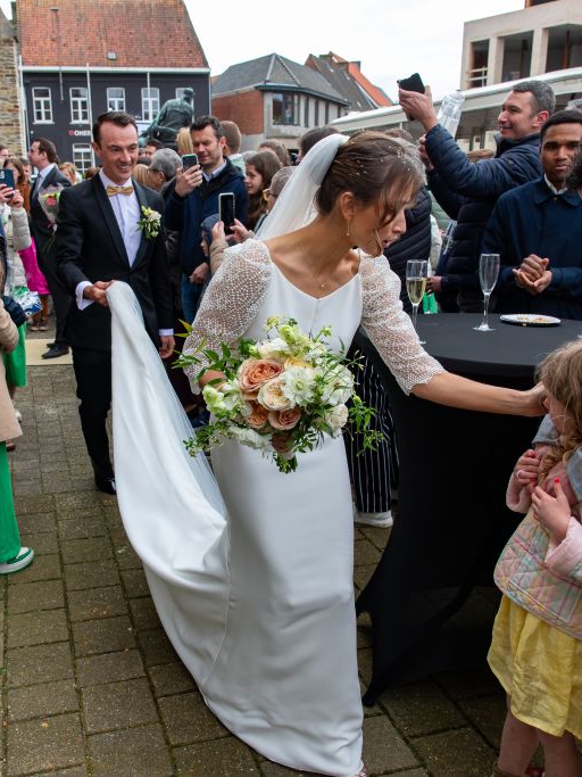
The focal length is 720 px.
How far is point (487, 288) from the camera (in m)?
3.392
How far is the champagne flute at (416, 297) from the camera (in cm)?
325.4
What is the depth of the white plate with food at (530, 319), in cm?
328.9
